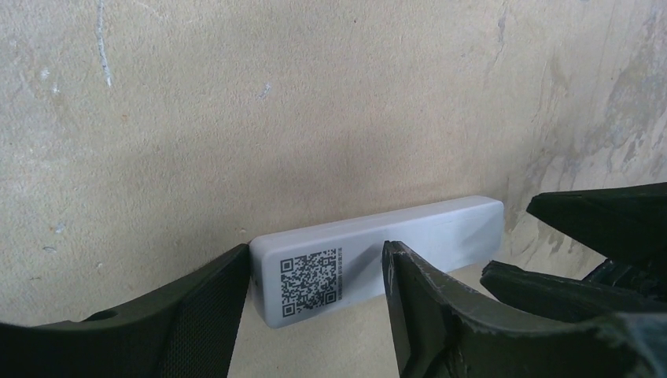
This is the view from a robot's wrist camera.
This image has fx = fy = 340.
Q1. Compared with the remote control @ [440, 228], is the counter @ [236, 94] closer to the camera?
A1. Yes

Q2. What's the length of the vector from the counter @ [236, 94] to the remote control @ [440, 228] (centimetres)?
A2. 11.8

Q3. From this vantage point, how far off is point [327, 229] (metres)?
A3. 0.149

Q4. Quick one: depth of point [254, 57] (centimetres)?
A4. 13.8

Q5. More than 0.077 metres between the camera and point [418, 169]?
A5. Yes

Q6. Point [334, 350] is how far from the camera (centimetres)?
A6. 18.6

